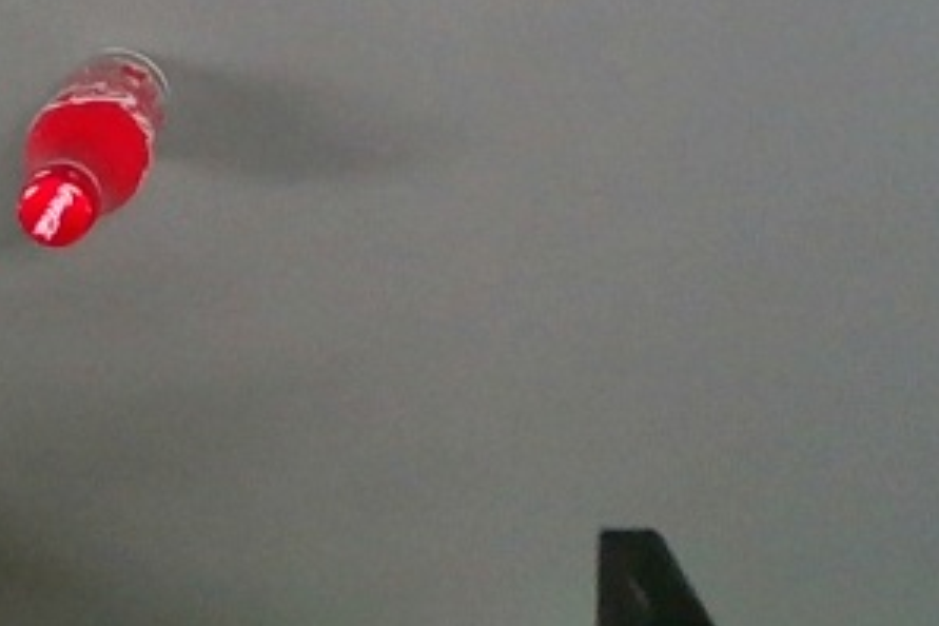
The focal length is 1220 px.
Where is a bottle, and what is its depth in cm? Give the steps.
Position in the image: (86, 156)
Endpoints: (31, 133), (150, 165)
Apparent span = √((150 − 31)² + (165 − 133)²) = 123 px
Actual span ≈ 5.0 cm
Depth = focal length × actual span ÷ apparent span = 1220 × 5.0 ÷ 123 = 49.6 cm
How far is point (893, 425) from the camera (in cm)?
67.8
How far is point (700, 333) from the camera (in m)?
0.658
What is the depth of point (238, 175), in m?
0.623
